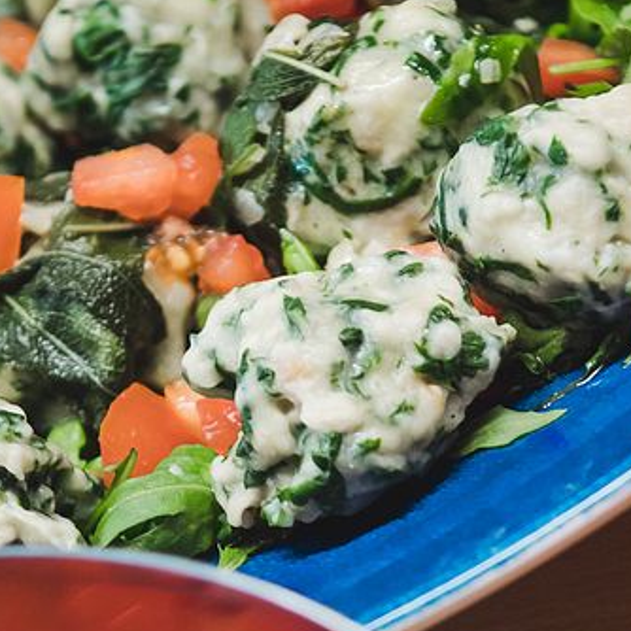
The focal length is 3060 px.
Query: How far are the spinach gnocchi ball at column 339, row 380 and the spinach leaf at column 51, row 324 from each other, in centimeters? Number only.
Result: 6.0
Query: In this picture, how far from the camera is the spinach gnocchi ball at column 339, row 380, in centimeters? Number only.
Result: 41.9
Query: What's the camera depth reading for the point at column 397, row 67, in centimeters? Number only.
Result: 45.3
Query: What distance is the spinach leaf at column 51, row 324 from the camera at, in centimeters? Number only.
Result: 46.0
